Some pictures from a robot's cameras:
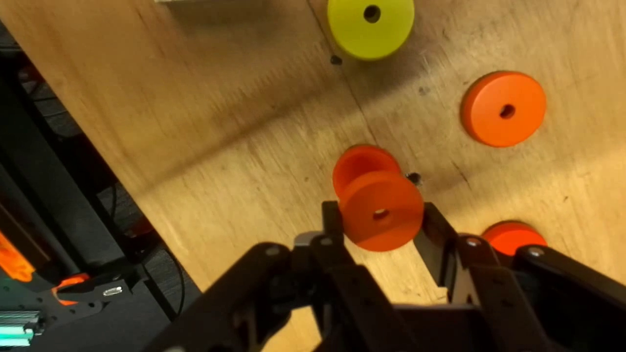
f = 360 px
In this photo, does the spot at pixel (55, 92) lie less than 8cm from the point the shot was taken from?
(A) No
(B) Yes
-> A
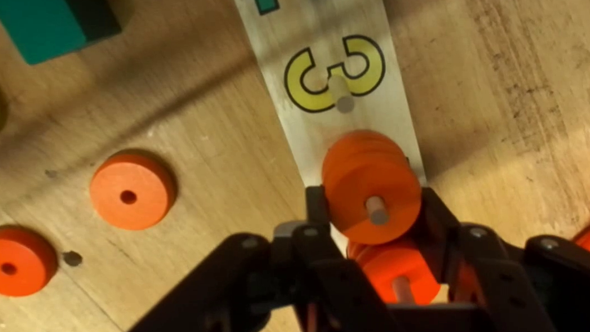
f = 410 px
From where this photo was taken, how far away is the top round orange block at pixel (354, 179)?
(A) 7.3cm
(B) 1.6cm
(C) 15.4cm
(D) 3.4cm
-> C
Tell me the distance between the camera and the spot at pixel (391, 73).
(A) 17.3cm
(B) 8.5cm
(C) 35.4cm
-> A
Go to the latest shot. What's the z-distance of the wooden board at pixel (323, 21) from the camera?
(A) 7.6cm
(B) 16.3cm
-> B
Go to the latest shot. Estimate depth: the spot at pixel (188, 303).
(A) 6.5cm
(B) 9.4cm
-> B
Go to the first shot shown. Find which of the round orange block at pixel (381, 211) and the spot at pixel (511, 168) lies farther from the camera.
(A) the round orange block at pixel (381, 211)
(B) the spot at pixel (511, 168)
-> B
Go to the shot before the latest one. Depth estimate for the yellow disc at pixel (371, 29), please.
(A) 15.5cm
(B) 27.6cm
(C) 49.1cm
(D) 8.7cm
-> A
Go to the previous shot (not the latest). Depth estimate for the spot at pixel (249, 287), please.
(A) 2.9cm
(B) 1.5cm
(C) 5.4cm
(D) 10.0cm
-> D
